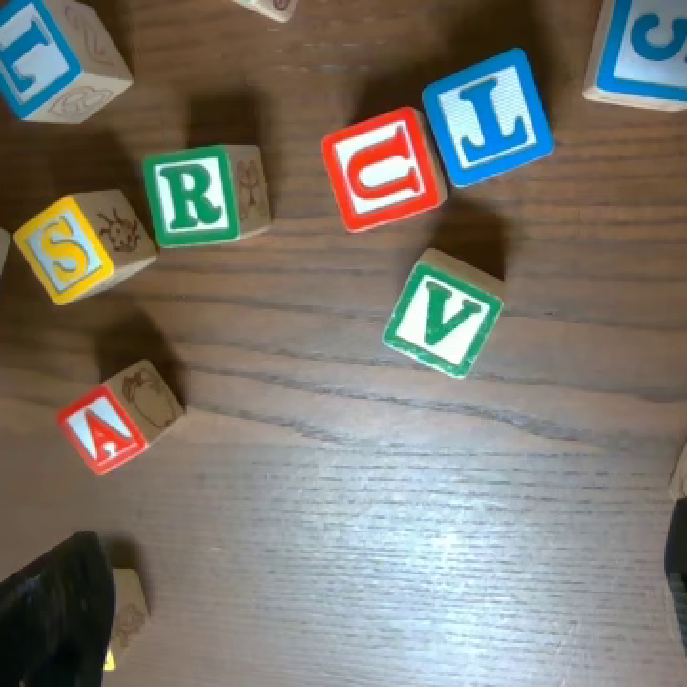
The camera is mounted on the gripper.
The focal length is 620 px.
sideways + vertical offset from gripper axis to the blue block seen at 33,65 Move the gripper 10.8 centimeters left and 6.9 centimeters up.
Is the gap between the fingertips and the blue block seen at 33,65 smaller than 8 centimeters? nope
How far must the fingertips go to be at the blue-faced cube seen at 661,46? 15.1 centimeters in a straight line.
